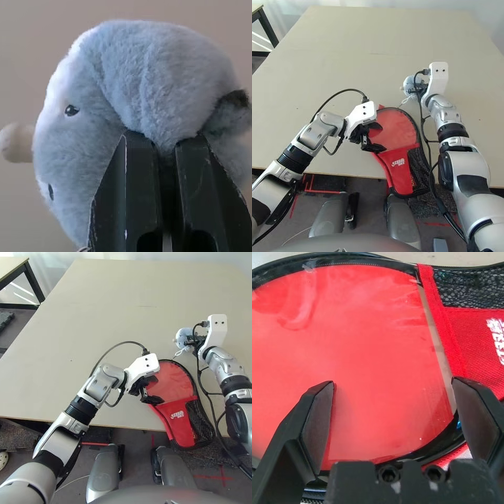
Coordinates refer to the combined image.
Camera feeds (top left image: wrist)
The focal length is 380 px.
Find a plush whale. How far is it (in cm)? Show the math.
Location: (135, 93)
Edges: (33, 156), (236, 80)
Apparent size = sqrt((236 - 33)^2 + (156 - 80)^2) = 217 px
Actual size ≈ 6.9 cm
Distance from the camera = focal length * actual size / apparent size = 380 * 6.9 / 217 = 12.1 cm
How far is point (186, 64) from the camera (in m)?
0.110
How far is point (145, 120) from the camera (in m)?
0.109
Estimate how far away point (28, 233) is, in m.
0.162
